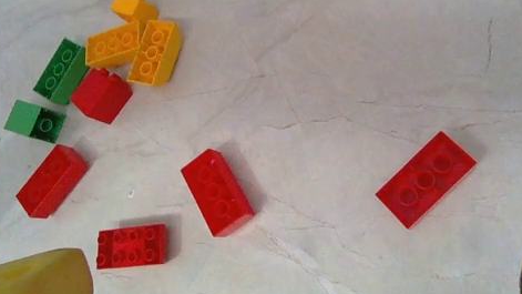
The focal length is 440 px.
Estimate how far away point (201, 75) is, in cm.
40.7
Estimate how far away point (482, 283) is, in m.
0.283
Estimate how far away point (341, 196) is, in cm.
33.1
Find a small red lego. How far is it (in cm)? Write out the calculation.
Location: (62, 168)
Edges: (26, 214), (76, 152)
Apparent size = √((76 − 26)² + (214 − 152)²) = 80 px
Actual size ≈ 7.0 cm
Depth = focal length × actual size / apparent size = 440 × 7.0 / 80 = 38.5 cm
